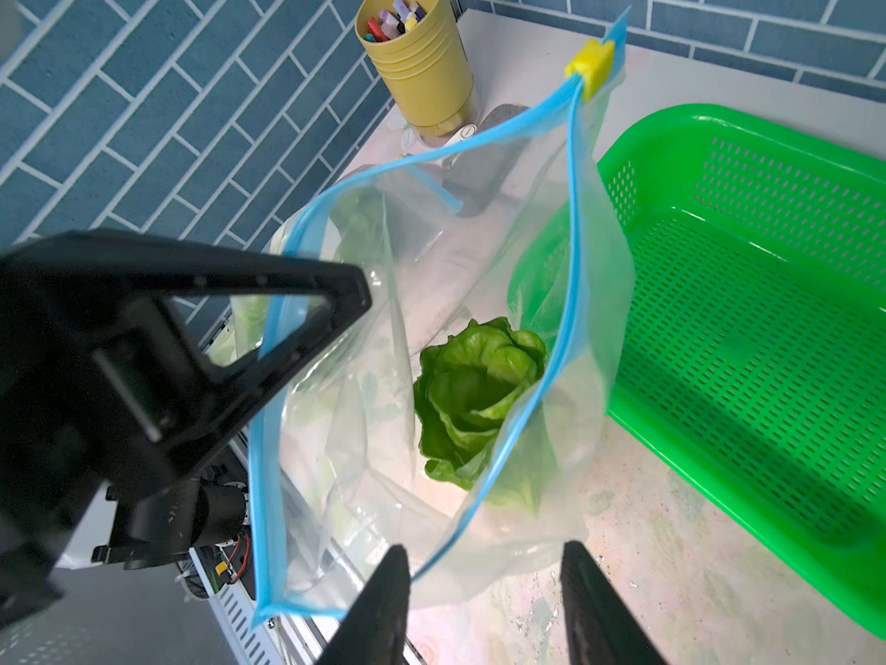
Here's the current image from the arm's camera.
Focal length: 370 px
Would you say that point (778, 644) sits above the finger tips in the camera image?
No

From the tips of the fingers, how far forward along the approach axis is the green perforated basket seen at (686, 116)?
About 33 cm

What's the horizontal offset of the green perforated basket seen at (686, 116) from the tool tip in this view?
19 cm right

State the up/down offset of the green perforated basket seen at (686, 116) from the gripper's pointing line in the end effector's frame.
11 cm up

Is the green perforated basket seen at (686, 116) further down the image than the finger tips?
No

